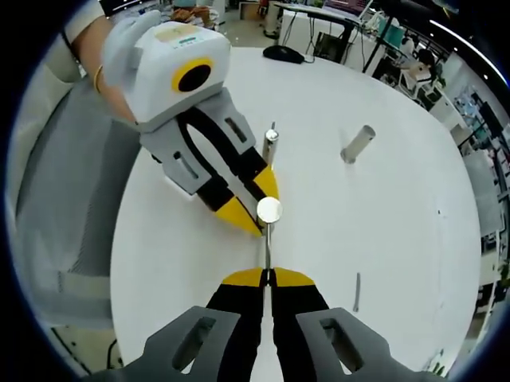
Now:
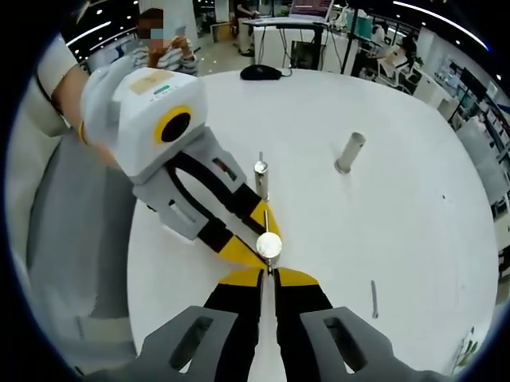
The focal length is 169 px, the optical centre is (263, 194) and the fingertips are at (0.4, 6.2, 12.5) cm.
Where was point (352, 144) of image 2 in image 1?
[362, 135]
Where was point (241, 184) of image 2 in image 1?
[249, 147]
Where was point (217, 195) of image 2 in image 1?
[223, 156]
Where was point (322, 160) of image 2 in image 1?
[329, 147]
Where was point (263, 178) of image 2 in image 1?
[272, 146]
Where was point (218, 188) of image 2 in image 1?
[226, 148]
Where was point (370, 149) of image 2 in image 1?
[377, 145]
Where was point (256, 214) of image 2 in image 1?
[260, 179]
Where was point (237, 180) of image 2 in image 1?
[246, 142]
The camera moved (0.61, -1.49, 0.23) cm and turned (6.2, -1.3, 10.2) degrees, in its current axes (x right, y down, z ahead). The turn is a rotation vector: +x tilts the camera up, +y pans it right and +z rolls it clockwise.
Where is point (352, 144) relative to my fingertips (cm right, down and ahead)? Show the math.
In image 1: (362, 135)
Lens distortion: too large to triangulate
Depth by eye ≈ 18.3 cm
Right of the camera ≈ 11.1 cm
Down from the camera ≈ -6.2 cm
From the fingertips = (right, down, depth) - fingertips = (11.1, -6.2, 18.3) - (0.4, 6.2, 12.5) = (10.7, -12.4, 5.8) cm
Is that point where the fingertips would close? no
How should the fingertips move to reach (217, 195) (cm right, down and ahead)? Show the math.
In image 1: (223, 156)
Lens distortion: too large to triangulate
Depth by eye ≈ 14.7 cm
Right of the camera = (x - centre x) × depth / focal length = (217 - 263) × 14.7 / 169 = -4.0 cm
Down from the camera = (y - centre y) × depth / focal length = (195 - 194) × 14.7 / 169 = 0.1 cm
From the fingertips = (right, down, depth) - fingertips = (-4.0, 0.1, 14.7) - (0.4, 6.2, 12.5) = (-4.4, -6.1, 2.2) cm
Is that point where the fingertips would close? no
